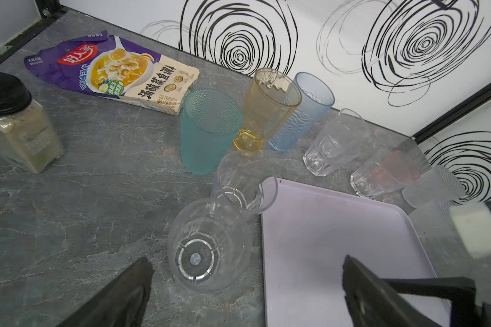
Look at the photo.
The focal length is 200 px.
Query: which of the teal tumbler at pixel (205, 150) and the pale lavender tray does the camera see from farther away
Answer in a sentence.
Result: The pale lavender tray sits farther back.
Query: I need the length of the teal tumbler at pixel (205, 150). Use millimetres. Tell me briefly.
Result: About 126 millimeters, I think.
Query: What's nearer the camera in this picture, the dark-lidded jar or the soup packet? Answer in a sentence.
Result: The dark-lidded jar is closer.
